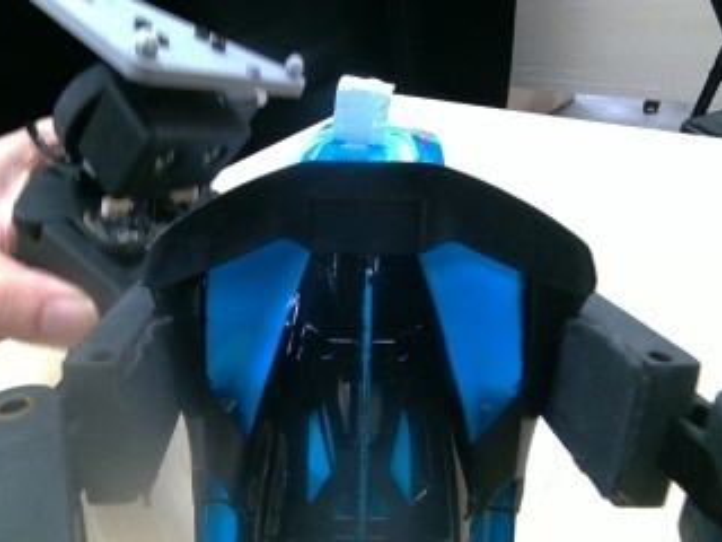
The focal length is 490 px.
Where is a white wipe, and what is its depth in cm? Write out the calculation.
Location: (364, 95)
Edges: (356, 144), (366, 79)
Size in pixels = √((366 - 356)² + (144 - 79)²) = 66 px
Physical size ≈ 4.4 cm
Distance = focal length × physical size / size in pixels = 490 × 4.4 / 66 = 32.7 cm
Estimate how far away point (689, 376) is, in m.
0.064
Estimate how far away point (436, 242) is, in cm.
7.2
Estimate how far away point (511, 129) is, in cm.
49.5
